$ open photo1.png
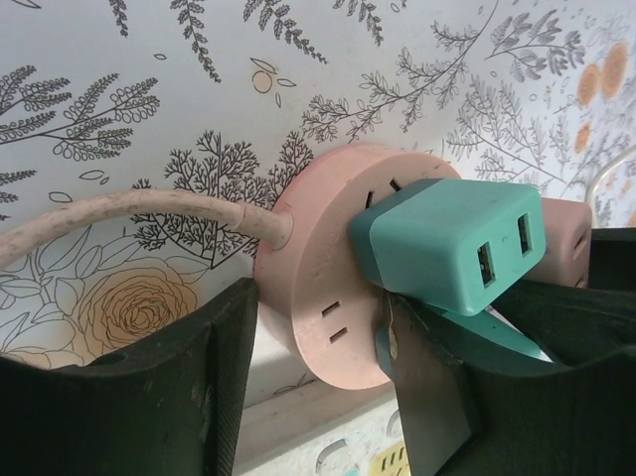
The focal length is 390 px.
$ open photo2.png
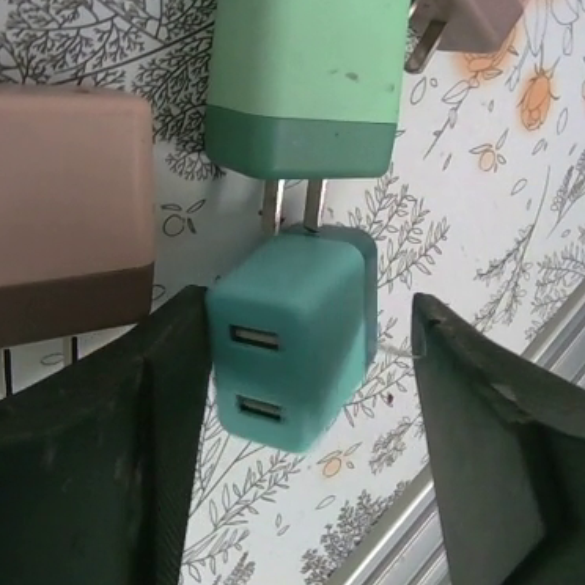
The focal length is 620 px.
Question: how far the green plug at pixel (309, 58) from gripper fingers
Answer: 58 millimeters

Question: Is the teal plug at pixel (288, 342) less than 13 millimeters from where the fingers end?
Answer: No

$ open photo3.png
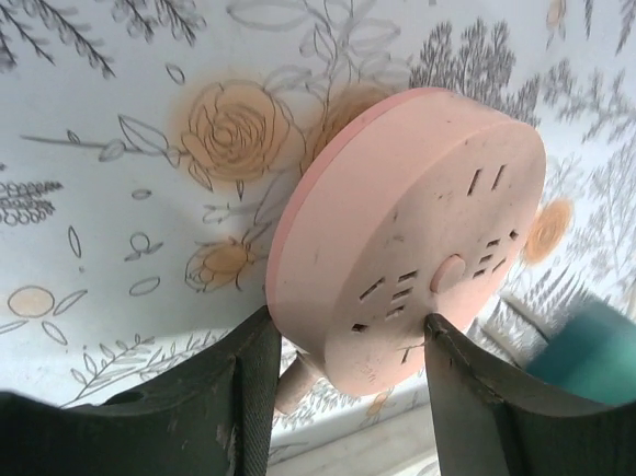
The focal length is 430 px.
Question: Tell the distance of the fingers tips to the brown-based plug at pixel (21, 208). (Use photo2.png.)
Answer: 71 millimeters

